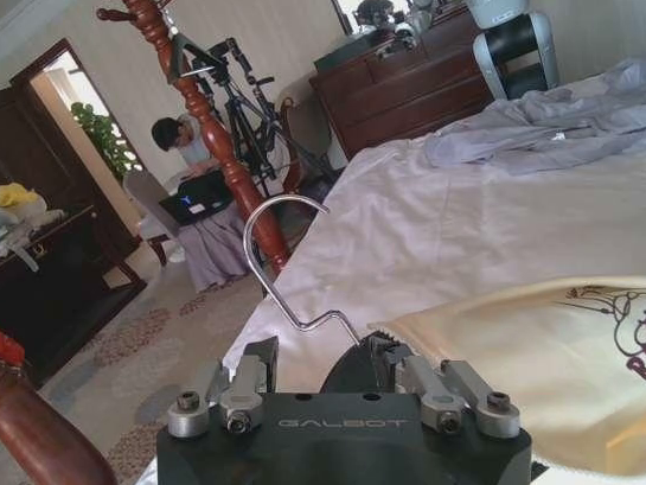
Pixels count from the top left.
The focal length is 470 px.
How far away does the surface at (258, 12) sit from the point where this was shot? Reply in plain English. The camera is separated from the surface at (258, 12) by 346.8 cm.
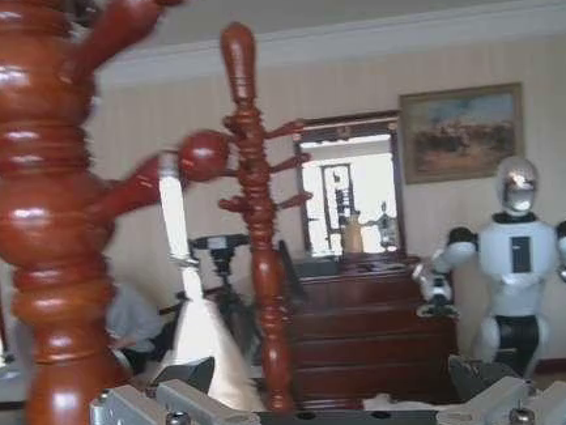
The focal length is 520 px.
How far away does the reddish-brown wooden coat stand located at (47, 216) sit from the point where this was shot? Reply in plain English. The camera is separated from the reddish-brown wooden coat stand located at (47, 216) by 34.0 cm.
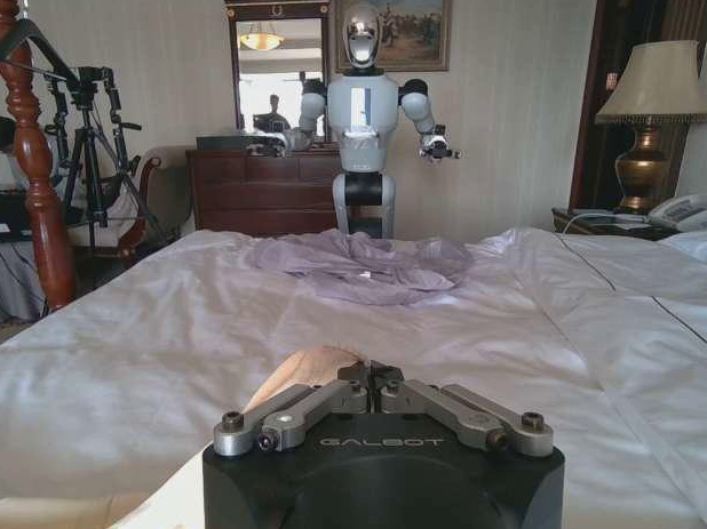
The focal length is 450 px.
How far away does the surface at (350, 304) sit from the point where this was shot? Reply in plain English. The camera is separated from the surface at (350, 304) by 99.8 cm.
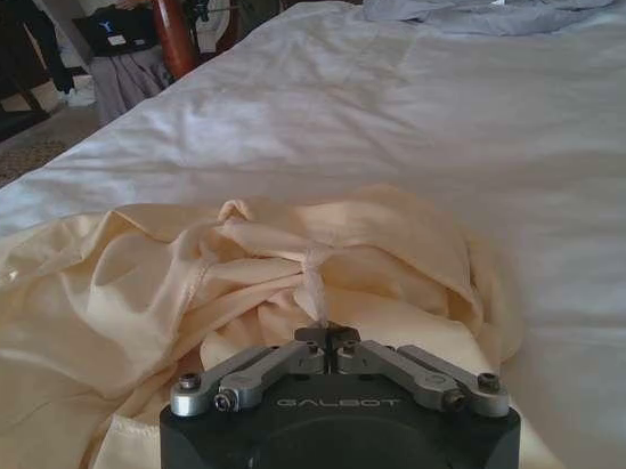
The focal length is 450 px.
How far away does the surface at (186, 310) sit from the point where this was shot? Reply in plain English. The camera is separated from the surface at (186, 310) by 26.7 cm.
